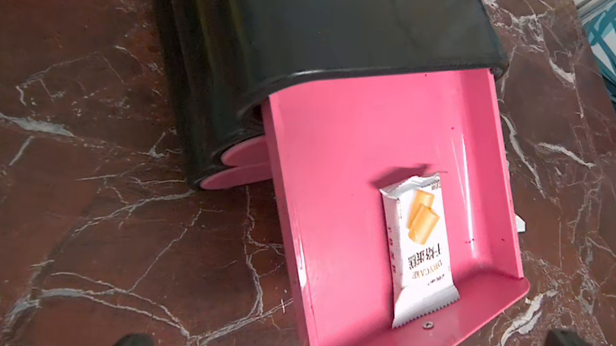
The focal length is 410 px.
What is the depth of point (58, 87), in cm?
29.8
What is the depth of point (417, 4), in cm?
24.4
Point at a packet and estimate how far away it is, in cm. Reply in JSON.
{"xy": [415, 214], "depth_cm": 26.0}
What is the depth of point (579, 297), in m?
0.496
